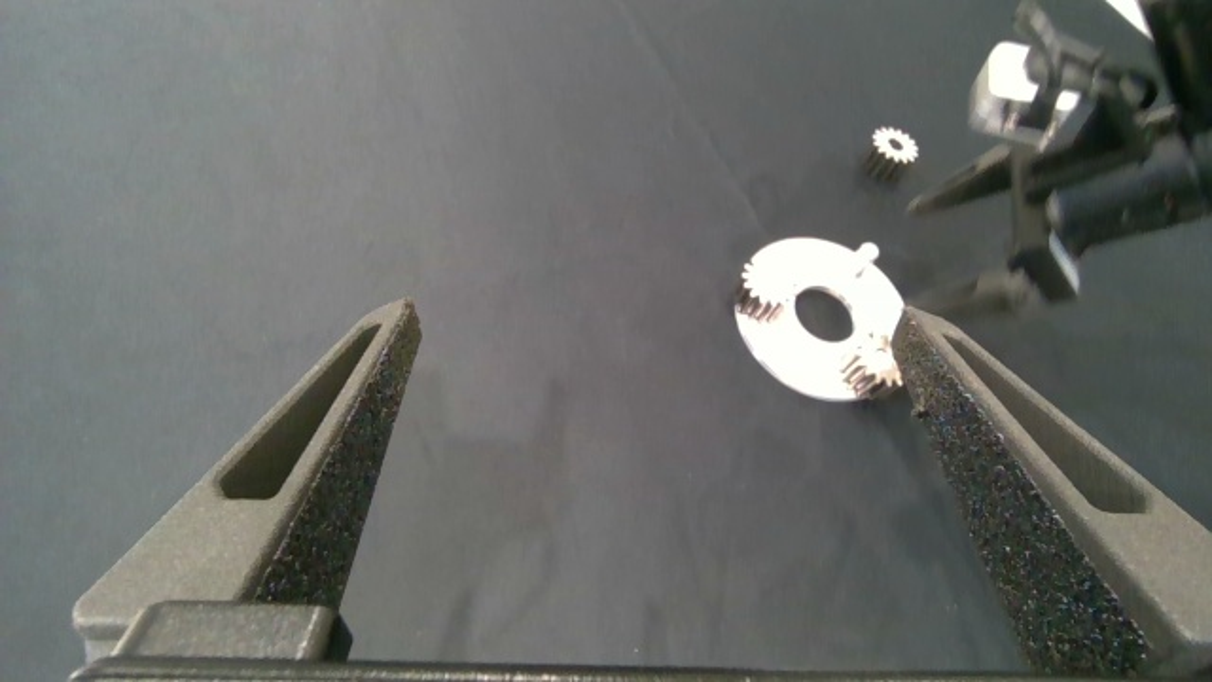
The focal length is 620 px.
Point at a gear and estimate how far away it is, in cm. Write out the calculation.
Pixel: (894, 148)
Edge pixels: (884, 179), (900, 131)
Apparent size = √((900 - 884)² + (179 - 131)²) = 51 px
Physical size ≈ 4.8 cm
Depth = focal length · physical size / apparent size = 620 · 4.8 / 51 = 58.4 cm
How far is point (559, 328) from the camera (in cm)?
43.4
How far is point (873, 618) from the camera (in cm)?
37.2
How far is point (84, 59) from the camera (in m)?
0.488
